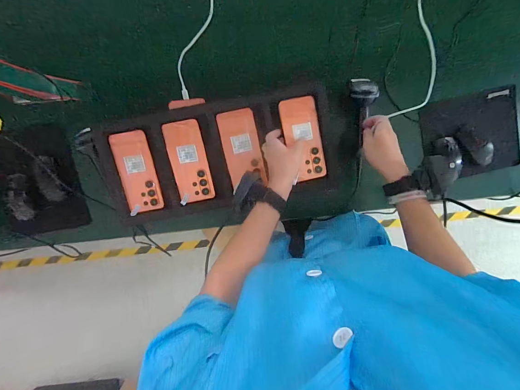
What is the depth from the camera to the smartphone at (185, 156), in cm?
55.7
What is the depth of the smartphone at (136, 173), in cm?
55.8
